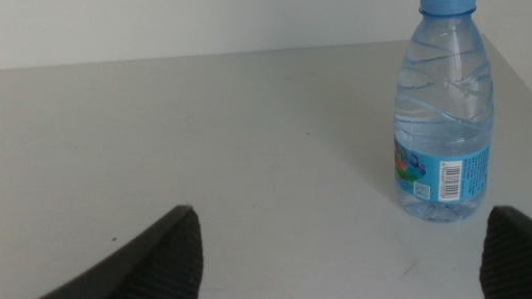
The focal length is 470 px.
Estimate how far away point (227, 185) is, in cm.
40.0
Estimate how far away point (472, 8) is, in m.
0.274
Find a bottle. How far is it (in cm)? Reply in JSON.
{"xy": [444, 102], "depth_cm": 29.6}
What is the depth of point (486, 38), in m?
0.633
